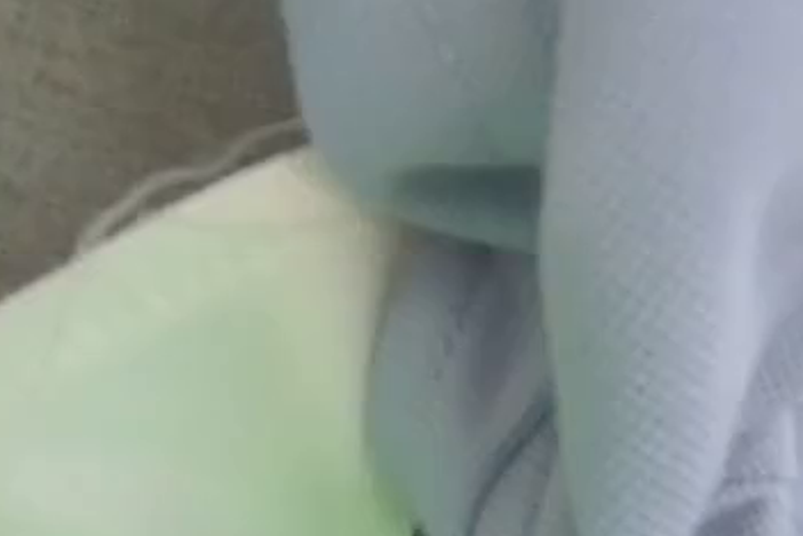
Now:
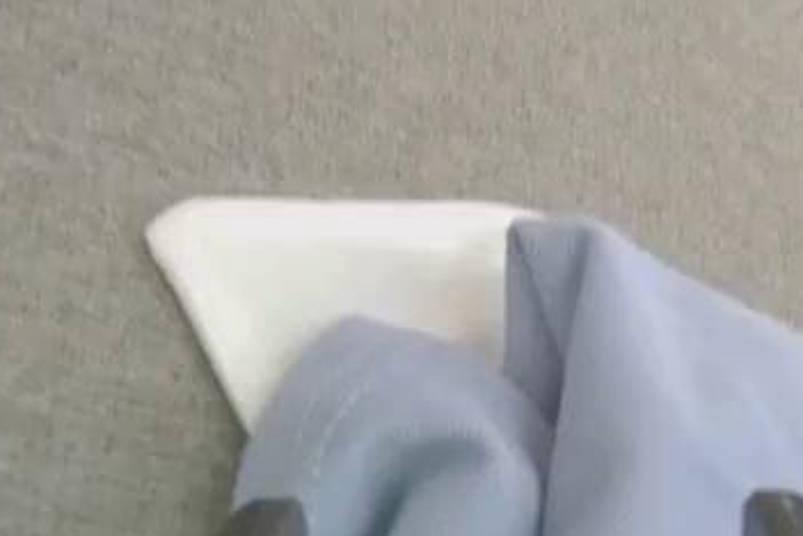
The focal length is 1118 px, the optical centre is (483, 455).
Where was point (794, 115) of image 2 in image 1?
out of view
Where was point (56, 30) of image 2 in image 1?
out of view
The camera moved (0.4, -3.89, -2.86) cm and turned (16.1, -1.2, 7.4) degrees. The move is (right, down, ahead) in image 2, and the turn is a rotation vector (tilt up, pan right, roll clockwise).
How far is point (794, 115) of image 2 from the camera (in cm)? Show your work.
Same point in image 1: out of view, so can't triangulate
Depth by eye ≈ 26.7 cm
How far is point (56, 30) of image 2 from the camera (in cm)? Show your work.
Same point in image 1: out of view, so can't triangulate
Depth by eye ≈ 16.5 cm
